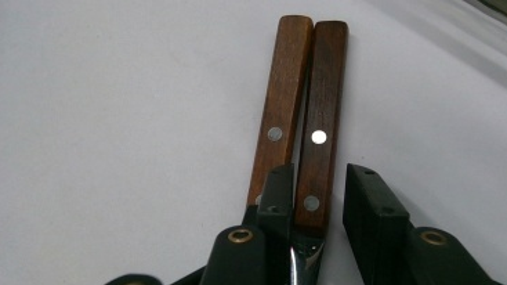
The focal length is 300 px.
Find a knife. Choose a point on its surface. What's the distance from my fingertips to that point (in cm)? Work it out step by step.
Where the fingertips would meet: pixel (313, 183), depth ~ 11.2 cm
Knife: pixel (332, 31), depth ~ 13.2 cm
Ahead = object depth - fingertip depth = 13.2 - 11.2 = 2.0 cm
Right of the fingertips ~ 1.0 cm
Down from the fingertips ~ -6.6 cm
Total distance = sqrt(ahead**2 + right**2 + down**2) = sqrt(2.0**2 + 1.0**2 + (-6.6)**2) = 7.0 cm
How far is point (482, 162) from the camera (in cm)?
11.6
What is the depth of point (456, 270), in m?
0.057
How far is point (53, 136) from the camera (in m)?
0.140
